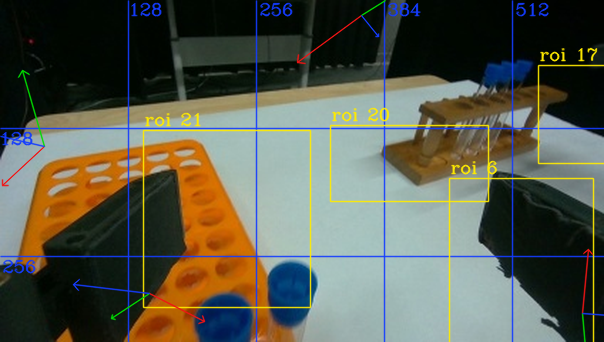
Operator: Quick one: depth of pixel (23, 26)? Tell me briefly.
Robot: Maybe 60 inches.
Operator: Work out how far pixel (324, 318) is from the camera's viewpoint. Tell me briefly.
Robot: Depth: 8 inches.
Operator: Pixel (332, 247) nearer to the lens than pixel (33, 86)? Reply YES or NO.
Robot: YES.
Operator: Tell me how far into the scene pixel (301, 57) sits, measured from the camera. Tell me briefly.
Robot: 75 inches.
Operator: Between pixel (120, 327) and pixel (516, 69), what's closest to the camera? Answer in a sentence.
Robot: The nearer one is pixel (120, 327).
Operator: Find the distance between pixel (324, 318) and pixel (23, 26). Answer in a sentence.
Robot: It's about 82 inches.
